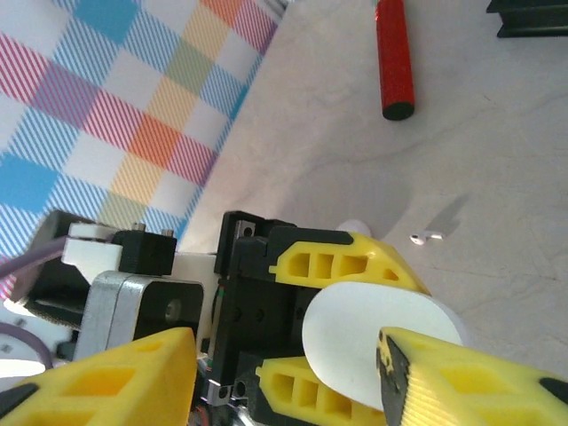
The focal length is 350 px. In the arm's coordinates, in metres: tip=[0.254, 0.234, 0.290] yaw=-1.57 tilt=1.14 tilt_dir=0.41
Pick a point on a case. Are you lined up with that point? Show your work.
Case: at (352, 334)
Going straight down, the gripper lands at: (369, 361)
Error right in the image ≈ -0.004 m
Error up in the image ≈ 0.010 m
Image right, in the arm's axes = (cos(yaw), sin(yaw)) = (cos(-1.57), sin(-1.57)) = (0.001, -1.000)
Image up, in the arm's axes = (-sin(yaw), cos(yaw)) = (1.000, 0.001)
Move = error right × image right + error up × image up = -0.004 × (0.001, -1.000) + 0.010 × (1.000, 0.001) = (0.010, 0.004) m
New position = tip + move = (0.254, 0.234) + (0.010, 0.004) = (0.264, 0.238) m
Length of the move = √(0.010² + 0.004²) = 0.011 m
Lined up (within 0.02 m)? 0.011 < 0.02, so yes
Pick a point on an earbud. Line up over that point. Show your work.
Earbud: at (426, 235)
Going straight down, the gripper lands at: (369, 361)
Error right in the image ≈ -0.042 m, ignoring height (the point only appears right of the landing spot because of the viewpoint)
Error up in the image ≈ 0.148 m
Image right, in the arm's axes = (cos(yaw), sin(yaw)) = (cos(-1.57), sin(-1.57)) = (0.001, -1.000)
Image up, in the arm's axes = (-sin(yaw), cos(yaw)) = (1.000, 0.001)
Move = error right × image right + error up × image up = -0.042 × (0.001, -1.000) + 0.148 × (1.000, 0.001) = (0.148, 0.042) m
New position = tip + move = (0.254, 0.234) + (0.148, 0.042) = (0.402, 0.276) m
Length of the move = √(0.148² + 0.042²) = 0.154 m
Already lined up (within 0.02 m)? 0.154 ≥ 0.02, so no
